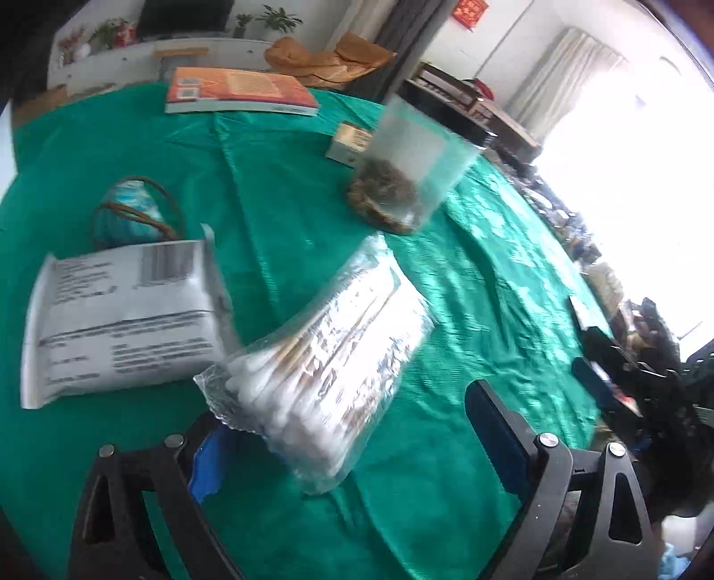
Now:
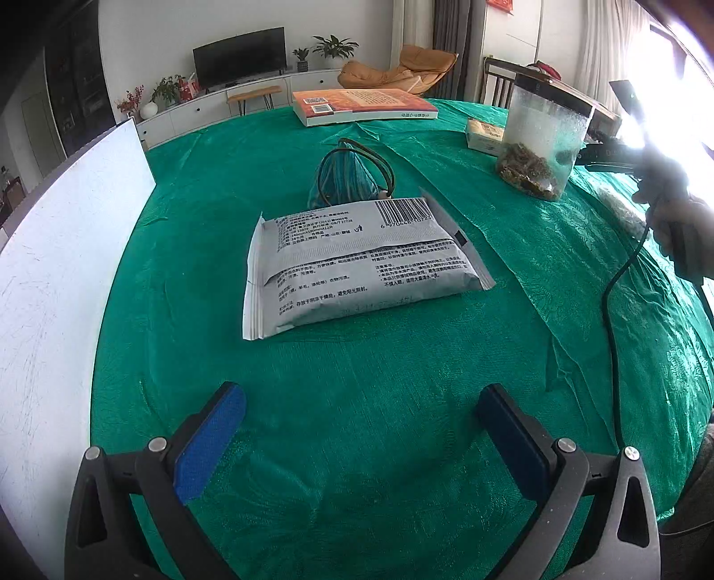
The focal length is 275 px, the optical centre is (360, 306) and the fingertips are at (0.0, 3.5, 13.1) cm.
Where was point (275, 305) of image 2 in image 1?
[43, 375]
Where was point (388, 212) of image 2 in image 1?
[149, 266]
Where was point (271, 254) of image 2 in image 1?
[47, 310]
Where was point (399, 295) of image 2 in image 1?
[131, 383]
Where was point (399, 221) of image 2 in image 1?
[155, 279]
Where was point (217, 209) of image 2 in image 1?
[37, 226]
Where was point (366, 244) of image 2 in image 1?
[111, 314]
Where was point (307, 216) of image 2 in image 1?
[78, 265]
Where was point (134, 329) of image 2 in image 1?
out of view
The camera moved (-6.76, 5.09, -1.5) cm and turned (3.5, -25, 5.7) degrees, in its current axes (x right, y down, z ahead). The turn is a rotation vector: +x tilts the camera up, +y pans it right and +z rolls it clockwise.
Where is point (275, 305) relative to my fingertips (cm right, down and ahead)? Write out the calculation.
Same point in image 1: (43, 375)
Lens distortion: too large to triangulate
Estimated depth ≈ 12.4 cm
Right of the camera ≈ -4.0 cm
Down from the camera ≈ -0.1 cm
From the fingertips = (right, down, depth) - fingertips = (-4.0, -0.1, 12.4) - (0.0, 3.5, 13.1) = (-4.0, -3.6, -0.7) cm
Would the fingertips close on that exact spot? no
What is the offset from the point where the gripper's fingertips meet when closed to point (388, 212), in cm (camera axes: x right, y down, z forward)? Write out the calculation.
Same point in image 1: (149, 266)
Lens distortion: too large to triangulate
Estimated depth ≈ 15.5 cm
Right of the camera ≈ 1.6 cm
Down from the camera ≈ -5.6 cm
From the fingertips = (right, down, depth) - fingertips = (1.6, -5.6, 15.5) - (0.0, 3.5, 13.1) = (1.6, -9.1, 2.4) cm
Would the fingertips close on that exact spot? no
